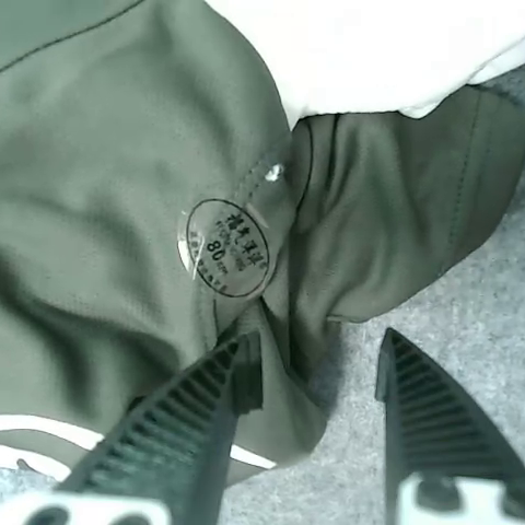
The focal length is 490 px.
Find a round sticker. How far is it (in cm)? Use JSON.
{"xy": [226, 243], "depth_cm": 14.0}
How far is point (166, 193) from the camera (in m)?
0.136
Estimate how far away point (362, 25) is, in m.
0.152
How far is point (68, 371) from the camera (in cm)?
13.8
